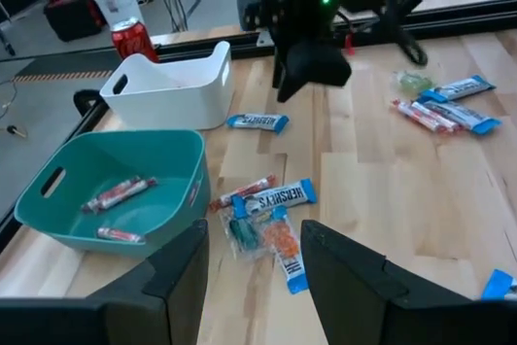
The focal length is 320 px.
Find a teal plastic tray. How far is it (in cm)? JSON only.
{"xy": [100, 158], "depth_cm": 43.4}
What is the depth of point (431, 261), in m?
0.285
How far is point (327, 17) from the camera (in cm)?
33.5
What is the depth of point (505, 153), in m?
0.346
